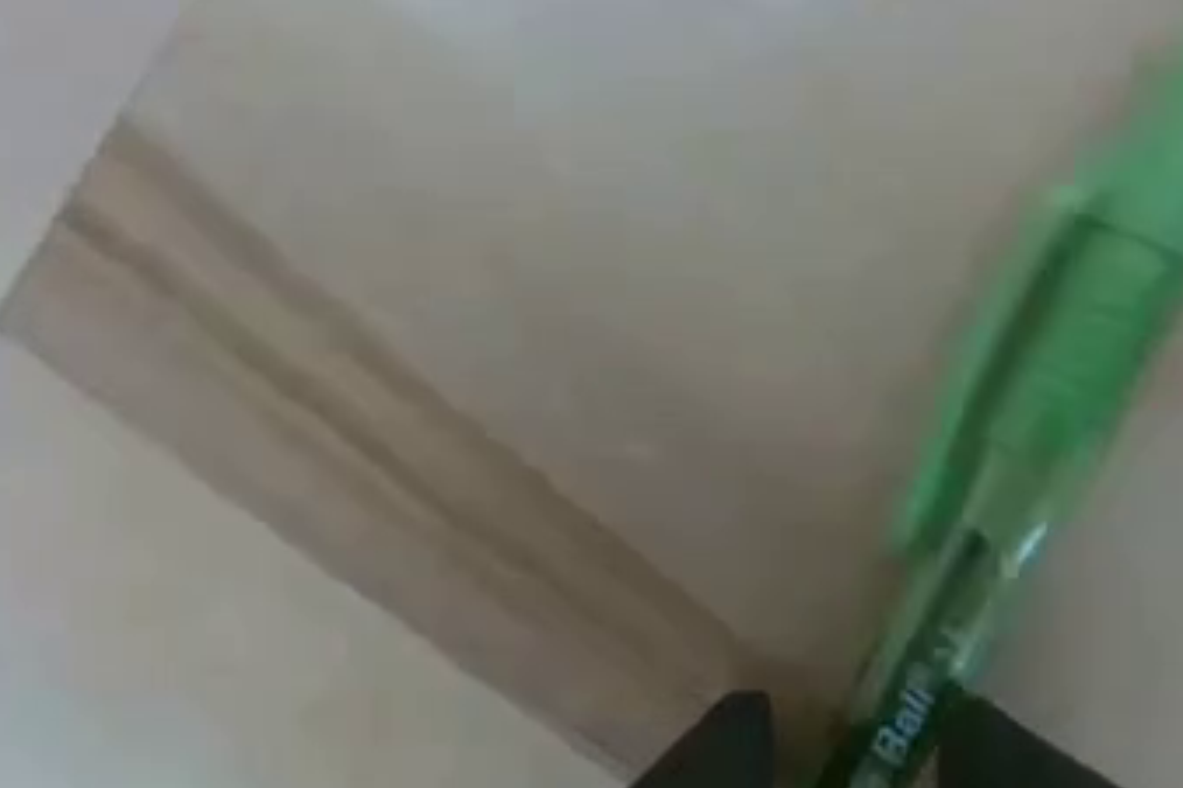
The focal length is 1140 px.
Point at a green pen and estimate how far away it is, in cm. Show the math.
Pixel: (1125, 239)
Edge pixels: (939, 420), (1075, 494)
Size in pixels = √((1075 − 939)² + (494 − 420)²) = 155 px
Actual size ≈ 1.3 cm
Depth = focal length × actual size / size in pixels = 1140 × 1.3 / 155 = 9.6 cm
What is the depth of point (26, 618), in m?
0.095
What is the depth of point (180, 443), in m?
0.093
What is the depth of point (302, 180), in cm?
8.8
